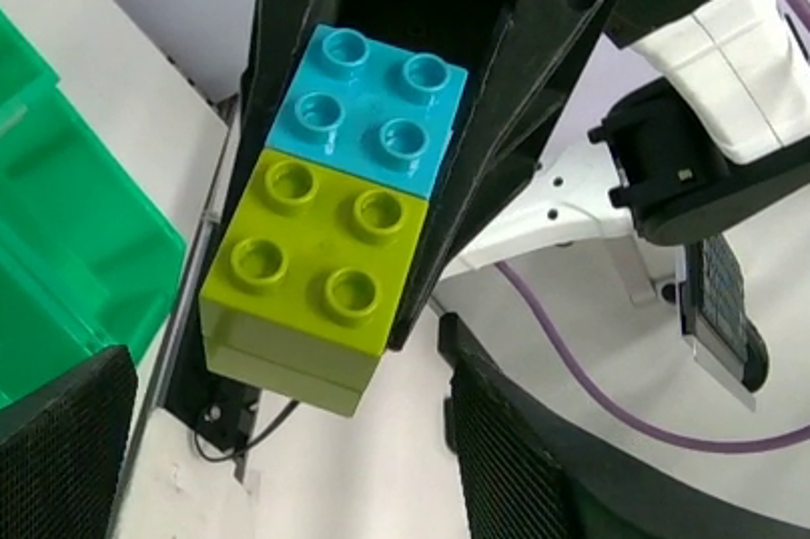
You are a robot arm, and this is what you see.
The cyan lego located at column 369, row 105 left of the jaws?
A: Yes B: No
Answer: B
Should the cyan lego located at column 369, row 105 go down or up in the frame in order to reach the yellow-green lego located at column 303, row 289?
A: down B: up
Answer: A
